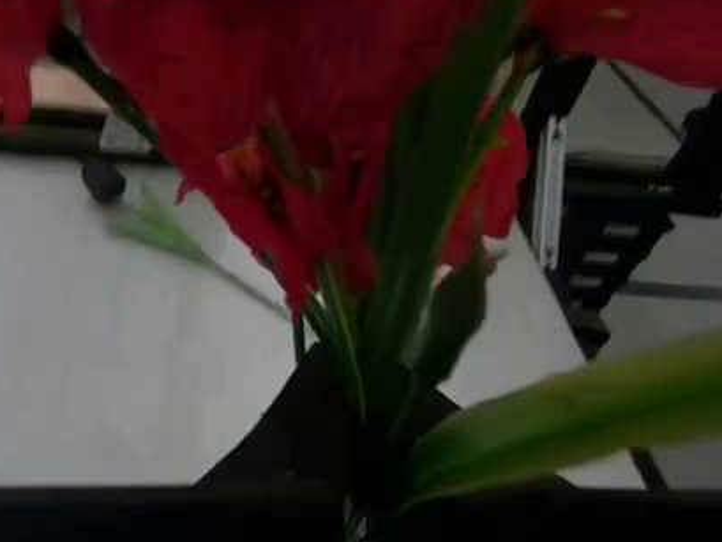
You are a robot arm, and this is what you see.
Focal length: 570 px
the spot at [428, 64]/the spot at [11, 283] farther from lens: The spot at [11, 283].
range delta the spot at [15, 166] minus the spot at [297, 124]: 44.6 cm.
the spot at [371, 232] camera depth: 8.6 cm.
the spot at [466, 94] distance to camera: 8.0 cm.
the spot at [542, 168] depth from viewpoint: 61.7 cm.
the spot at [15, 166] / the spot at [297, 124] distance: 56.1 cm.
